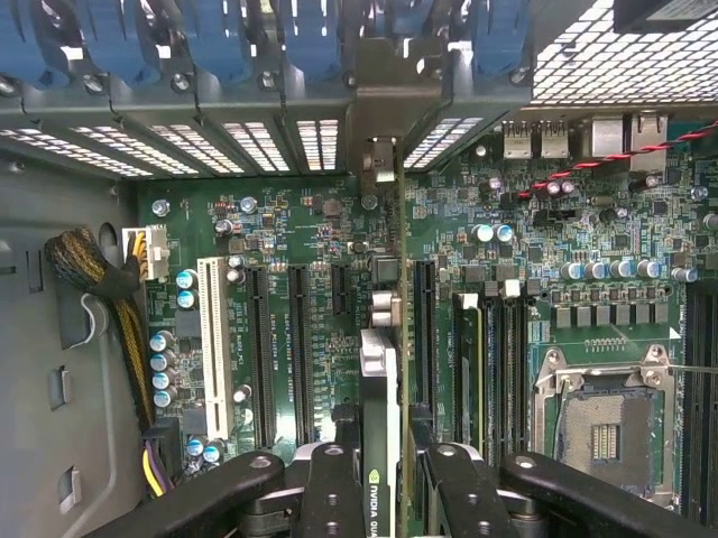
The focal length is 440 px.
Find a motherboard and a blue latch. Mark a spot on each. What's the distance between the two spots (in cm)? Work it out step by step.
Motherboard: pixel (544, 324), depth ≈ 22.6 cm
Blue latch: pixel (120, 44), depth ≈ 9.0 cm
Gap across the image ≈ 16.3 cm
Depth gap = 22.6 - 9.0 = 13.6 cm
Straight-line distance = √(gap across the image² + depth gap²) = √(16.3² + 13.6²) = 21.2 cm
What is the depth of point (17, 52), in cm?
9.1
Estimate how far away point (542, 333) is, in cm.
22.7
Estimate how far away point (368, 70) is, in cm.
9.9
